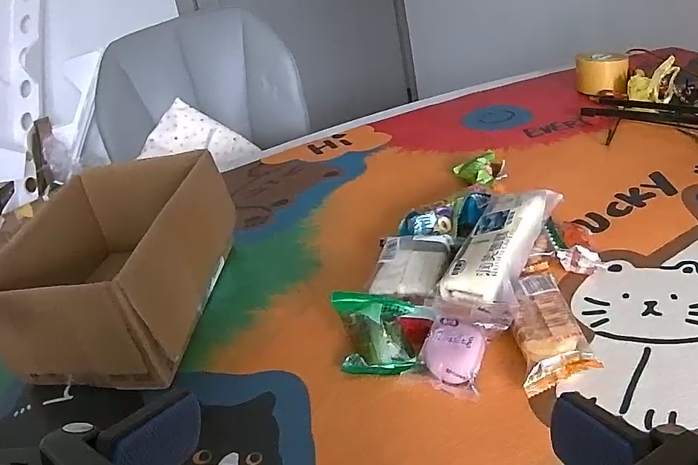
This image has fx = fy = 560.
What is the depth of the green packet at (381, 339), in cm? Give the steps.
Physical size ~ 5.1 cm
Edge pixels: (381, 374), (383, 296)
Apparent size = sqrt((383 - 381)**2 + (374 - 296)**2) = 78 px
Depth = focal length * physical size / apparent size = 560 * 5.1 / 78 = 36.6 cm
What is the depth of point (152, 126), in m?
1.174
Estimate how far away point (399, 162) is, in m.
0.638
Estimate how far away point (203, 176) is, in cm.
46.6
